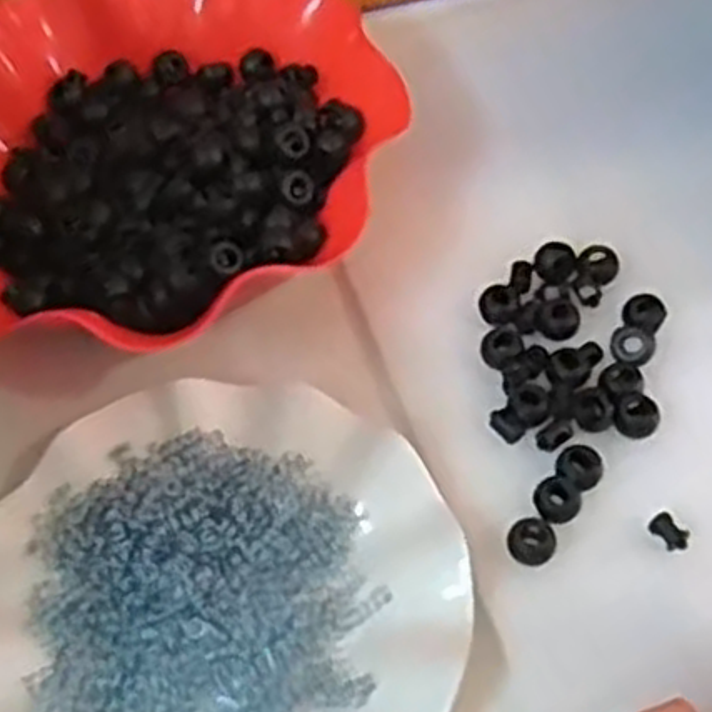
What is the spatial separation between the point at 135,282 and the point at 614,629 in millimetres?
226

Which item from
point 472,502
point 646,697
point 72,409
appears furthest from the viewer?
point 72,409

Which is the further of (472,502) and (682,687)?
(472,502)

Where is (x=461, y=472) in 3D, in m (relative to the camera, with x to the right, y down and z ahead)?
(0.041, 0.046, 0.438)

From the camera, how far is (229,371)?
47.9 cm

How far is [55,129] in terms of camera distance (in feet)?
1.782

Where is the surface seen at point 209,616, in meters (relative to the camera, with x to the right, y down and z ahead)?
(-0.053, 0.095, 0.404)

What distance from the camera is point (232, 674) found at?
1.301 ft

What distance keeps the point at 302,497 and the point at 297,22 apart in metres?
0.246

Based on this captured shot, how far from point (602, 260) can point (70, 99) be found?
0.269 m

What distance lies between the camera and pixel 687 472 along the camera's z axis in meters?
0.430

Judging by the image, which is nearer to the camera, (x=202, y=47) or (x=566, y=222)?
(x=566, y=222)

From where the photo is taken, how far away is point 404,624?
40.1 centimetres

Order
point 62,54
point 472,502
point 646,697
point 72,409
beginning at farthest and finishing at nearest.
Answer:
point 62,54 > point 72,409 > point 472,502 > point 646,697

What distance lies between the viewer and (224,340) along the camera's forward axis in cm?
49.0

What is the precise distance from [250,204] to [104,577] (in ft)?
0.529

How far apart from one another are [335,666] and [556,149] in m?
0.269

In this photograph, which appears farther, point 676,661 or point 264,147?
point 264,147

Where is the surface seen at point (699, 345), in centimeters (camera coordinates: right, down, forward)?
(14.0, -0.4, 46.0)

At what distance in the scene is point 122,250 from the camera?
473mm

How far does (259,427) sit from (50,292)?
111 millimetres

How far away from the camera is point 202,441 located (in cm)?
44.4

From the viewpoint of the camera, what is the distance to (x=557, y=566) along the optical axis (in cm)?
41.4
